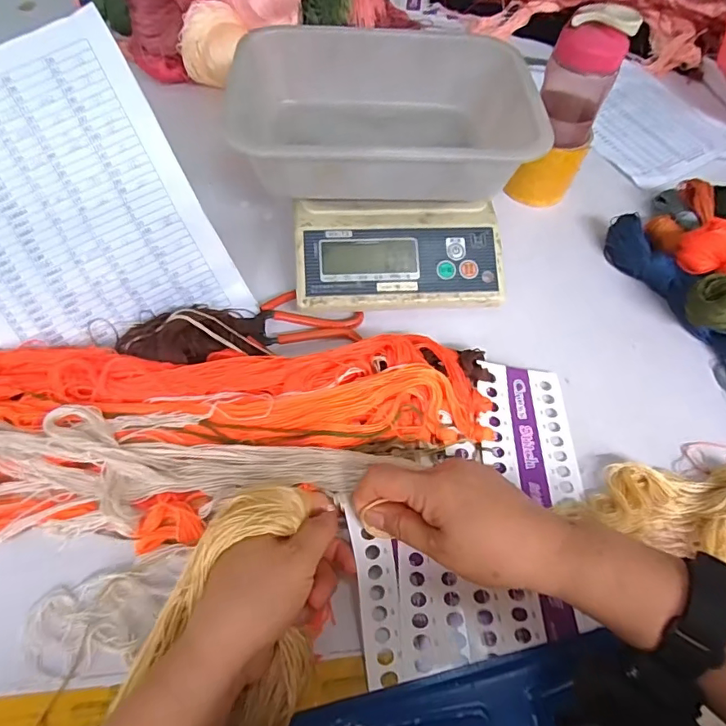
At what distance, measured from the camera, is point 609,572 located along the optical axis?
0.283 m

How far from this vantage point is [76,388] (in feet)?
1.341

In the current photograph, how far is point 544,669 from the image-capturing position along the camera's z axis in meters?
0.337

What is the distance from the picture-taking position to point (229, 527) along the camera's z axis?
12.03 inches

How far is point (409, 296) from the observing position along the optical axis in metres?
0.476

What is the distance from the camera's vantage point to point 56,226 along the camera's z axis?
16.29 inches

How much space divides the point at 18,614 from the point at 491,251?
1.581 feet

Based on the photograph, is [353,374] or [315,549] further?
[353,374]

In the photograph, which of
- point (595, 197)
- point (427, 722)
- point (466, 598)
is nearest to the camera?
point (427, 722)

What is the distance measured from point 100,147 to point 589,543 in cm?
46.1

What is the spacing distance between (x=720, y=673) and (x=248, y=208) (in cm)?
55.3

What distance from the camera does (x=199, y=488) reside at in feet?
1.260

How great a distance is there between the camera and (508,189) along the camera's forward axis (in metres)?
0.592

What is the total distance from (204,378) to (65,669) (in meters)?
0.218

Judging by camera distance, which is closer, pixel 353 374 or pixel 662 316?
pixel 353 374

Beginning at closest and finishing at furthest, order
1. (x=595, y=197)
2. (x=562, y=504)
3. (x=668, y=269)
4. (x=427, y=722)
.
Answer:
(x=427, y=722) → (x=562, y=504) → (x=668, y=269) → (x=595, y=197)

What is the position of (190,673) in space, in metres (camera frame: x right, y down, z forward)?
(-0.089, 0.159, 0.255)

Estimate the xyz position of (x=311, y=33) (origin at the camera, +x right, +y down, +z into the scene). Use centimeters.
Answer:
(-5.2, -32.9, 49.5)

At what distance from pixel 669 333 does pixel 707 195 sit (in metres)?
0.176

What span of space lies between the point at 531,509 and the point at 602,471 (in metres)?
0.139

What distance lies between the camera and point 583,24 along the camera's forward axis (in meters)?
0.464

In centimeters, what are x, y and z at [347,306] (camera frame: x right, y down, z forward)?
(-1.5, -5.3, 46.9)
